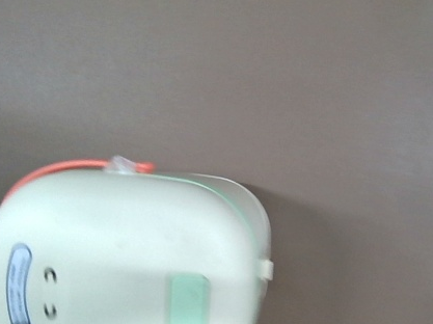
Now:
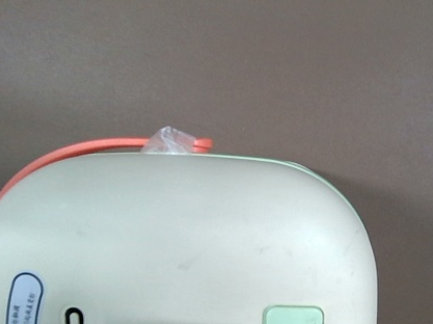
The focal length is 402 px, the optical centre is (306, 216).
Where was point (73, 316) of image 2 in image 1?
[49, 275]
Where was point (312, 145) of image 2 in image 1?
[250, 167]
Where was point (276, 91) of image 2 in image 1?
[225, 124]
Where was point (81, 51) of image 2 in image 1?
[77, 86]
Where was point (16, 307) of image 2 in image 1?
[13, 267]
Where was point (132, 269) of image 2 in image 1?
[88, 246]
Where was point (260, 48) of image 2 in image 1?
[213, 90]
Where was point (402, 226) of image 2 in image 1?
[319, 234]
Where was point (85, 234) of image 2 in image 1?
[60, 222]
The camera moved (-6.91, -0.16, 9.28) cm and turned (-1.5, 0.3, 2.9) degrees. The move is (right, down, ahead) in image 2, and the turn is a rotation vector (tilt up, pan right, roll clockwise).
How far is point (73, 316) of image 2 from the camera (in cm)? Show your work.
Match in image 1: (49, 275)
Lens distortion: small
Corrected for the turn = (49, 275) rotated by (1.5, -0.3, -2.9) degrees = (50, 277)
Shift in y = 277 - 316 = -39 px
Pixels from centre = 277 - 216 = 61 px
Depth = (focal length × move down - pixels from centre × move ahead) / shift = (402 × (-0.16) - 61 × 9.28) / (-39) = (-64.32 - 566.08) / (-39) = -630.4 / (-39) = 16.2 cm
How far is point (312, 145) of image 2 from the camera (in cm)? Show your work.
Match in image 1: (250, 167)
Lens distortion: small
Corrected for the turn = (250, 167) rotated by (1.5, -0.3, -2.9) degrees = (245, 159)
Shift in x = 245 - 312 = -67 px
Pixels from centre = 245 - 306 = -61 px
Depth = (focal length × move right - pixels from centre × move ahead) / shift = (402 × (-6.91) - (-61) × 9.28) / (-67) = (-2777.82 - (-566.08)) / (-67) = -2211.74 / (-67) = 33.0 cm
